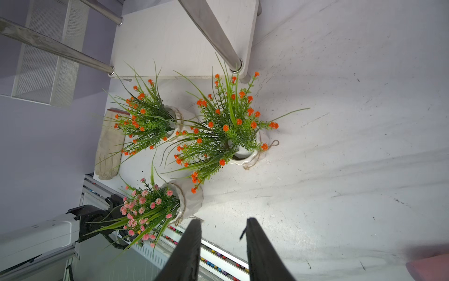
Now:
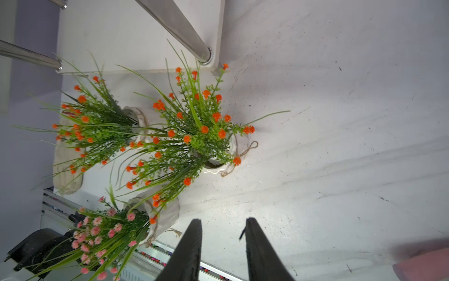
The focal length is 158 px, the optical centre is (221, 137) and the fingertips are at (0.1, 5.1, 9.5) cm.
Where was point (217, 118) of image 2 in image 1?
[251, 112]
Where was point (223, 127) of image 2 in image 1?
[254, 120]
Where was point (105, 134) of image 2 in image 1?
[153, 125]
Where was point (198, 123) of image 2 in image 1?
[233, 117]
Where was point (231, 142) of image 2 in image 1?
[256, 137]
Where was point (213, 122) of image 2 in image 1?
[245, 117]
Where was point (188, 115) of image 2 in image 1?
[223, 112]
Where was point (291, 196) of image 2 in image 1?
[307, 193]
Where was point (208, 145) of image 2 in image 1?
[239, 136]
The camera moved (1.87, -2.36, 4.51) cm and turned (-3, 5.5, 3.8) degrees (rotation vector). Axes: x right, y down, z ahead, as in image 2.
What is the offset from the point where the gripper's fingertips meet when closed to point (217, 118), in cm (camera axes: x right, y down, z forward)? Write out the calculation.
Same point in image 1: (251, 112)
Lens distortion: small
Corrected for the turn = (251, 112) rotated by (3, -5.5, -3.8) degrees = (234, 102)
Disparity in x = 234 - 217 = 17 px
Pixels from centre = 234 - 221 = 13 px
Depth = (focal length * move right - pixels from centre * move ahead) / disparity = (158 * 1.87 - 13 * 4.51) / 17 = (295.46 - 58.63) / 17 = 236.83 / 17 = 13.9 cm
Right of the camera = (x - centre x) * depth / focal length = (217 - 221) * 13.9 / 158 = -0.4 cm
Down from the camera = (y - centre y) * depth / focal length = (118 - 137) * 13.9 / 158 = -1.7 cm
Offset = (right, down, depth) - fingertips = (-0.4, -1.7, 13.9) - (0.1, 5.1, 9.5) = (-0.5, -6.8, 4.4) cm
Would closing now pinch that exact spot? no
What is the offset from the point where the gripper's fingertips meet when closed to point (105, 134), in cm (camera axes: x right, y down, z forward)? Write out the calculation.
Same point in image 1: (153, 125)
Lens distortion: small
Corrected for the turn = (153, 125) rotated by (3, -5.5, -3.8) degrees = (133, 121)
Disparity in x = 133 - 105 = 28 px
Pixels from centre = 133 - 221 = -88 px
Depth = (focal length * move right - pixels from centre * move ahead) / disparity = (158 * 1.87 - (-88) * 4.51) / 28 = (295.46 - (-396.88)) / 28 = 692.34 / 28 = 24.7 cm
Right of the camera ≈ -18.3 cm
Down from the camera ≈ -0.4 cm
Offset = (right, down, depth) - fingertips = (-18.3, -0.4, 24.7) - (0.1, 5.1, 9.5) = (-18.4, -5.5, 15.2) cm
Would closing now pinch that exact spot? no
